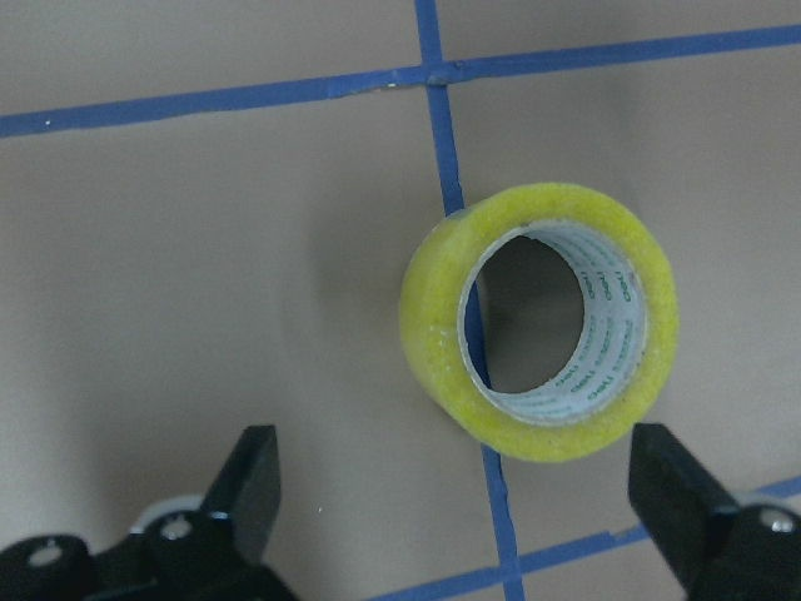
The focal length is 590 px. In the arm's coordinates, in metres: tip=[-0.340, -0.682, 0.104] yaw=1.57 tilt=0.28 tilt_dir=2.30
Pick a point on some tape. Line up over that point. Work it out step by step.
Tape: at (432, 339)
Where the gripper would land: (390, 378)
Error right in the picture ≈ 0.007 m
Error up in the picture ≈ 0.022 m
Picture right, in the arm's axes = (cos(yaw), sin(yaw)) = (cos(1.57), sin(1.57)) = (0.001, 1.000)
Picture up, in the arm's axes = (-sin(yaw), cos(yaw)) = (-1.000, 0.001)
Move = error right · picture right + error up · picture up = 0.007 · (0.001, 1.000) + 0.022 · (-1.000, 0.001) = (-0.022, 0.007) m
Goal = tip + move = (-0.340, -0.682) + (-0.022, 0.007) = (-0.362, -0.675) m
Length of the move = √((-0.022)² + 0.007²) = 0.023 m
Already lined up (within 0.02 m)? 0.023 ≥ 0.02, so no
